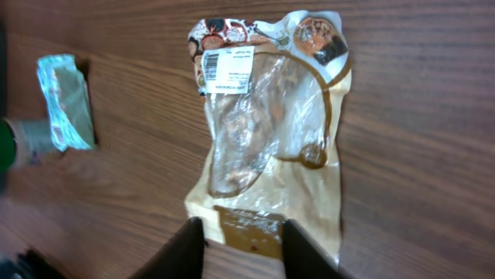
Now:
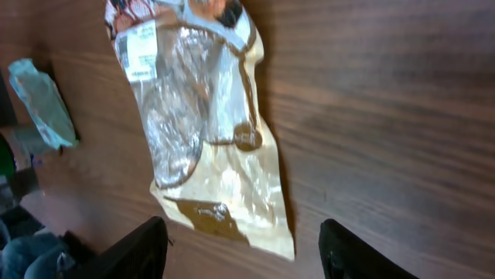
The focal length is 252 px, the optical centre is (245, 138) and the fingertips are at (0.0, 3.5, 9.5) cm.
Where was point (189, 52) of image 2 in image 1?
[283, 77]
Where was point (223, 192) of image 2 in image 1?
[283, 205]
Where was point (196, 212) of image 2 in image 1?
[240, 224]
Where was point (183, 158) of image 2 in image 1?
[247, 169]
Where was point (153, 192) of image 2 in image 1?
[191, 202]
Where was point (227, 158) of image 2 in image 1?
[293, 173]
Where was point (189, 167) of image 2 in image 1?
[251, 179]
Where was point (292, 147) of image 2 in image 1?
[351, 169]
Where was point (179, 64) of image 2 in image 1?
[270, 86]
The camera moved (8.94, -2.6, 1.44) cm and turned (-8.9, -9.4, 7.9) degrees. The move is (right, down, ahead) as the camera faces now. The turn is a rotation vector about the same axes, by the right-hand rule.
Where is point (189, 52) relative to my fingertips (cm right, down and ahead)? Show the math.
In image 1: (283, 77)
Lens distortion: small
Without the rotation = (283, 77) rotated by (8.9, 9.4, -7.9) degrees = (317, 22)
Disparity in x = 317 - 189 = 128 px
Pixels from centre = 317 - 245 = 72 px
Depth = (focal length × move right - pixels from centre × move ahead) / disparity = (252 × 8.94 - 72 × 1.44) / 128 = (2252.88 - 103.68) / 128 = 2149.2 / 128 = 16.8 cm
Right of the camera = (x - centre x) × depth / focal length = (189 - 245) × 16.8 / 252 = -3.7 cm
Down from the camera = (y - centre y) × depth / focal length = (52 - 138) × 16.8 / 252 = -5.7 cm
Offset = (right, down, depth) - fingertips = (-3.7, -5.7, 16.8) - (0.0, 3.5, 9.5) = (-3.7, -9.2, 7.3) cm
Between the fingers? no
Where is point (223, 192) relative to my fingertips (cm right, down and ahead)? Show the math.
In image 1: (283, 205)
Lens distortion: small
Without the rotation = (283, 205) rotated by (8.9, 9.4, -7.9) degrees = (331, 158)
Disparity in x = 331 - 223 = 108 px
Pixels from centre = 331 - 245 = 86 px
Depth = (focal length × move right - pixels from centre × move ahead) / disparity = (252 × 8.94 - 86 × 1.44) / 108 = (2252.88 - 123.84) / 108 = 2129.04 / 108 = 19.7 cm
Right of the camera = (x - centre x) × depth / focal length = (223 - 245) × 19.7 / 252 = -1.7 cm
Down from the camera = (y - centre y) × depth / focal length = (192 - 138) × 19.7 / 252 = 4.2 cm
Offset = (right, down, depth) - fingertips = (-1.7, 4.2, 19.7) - (0.0, 3.5, 9.5) = (-1.7, 0.7, 10.2) cm
Between the fingers? no
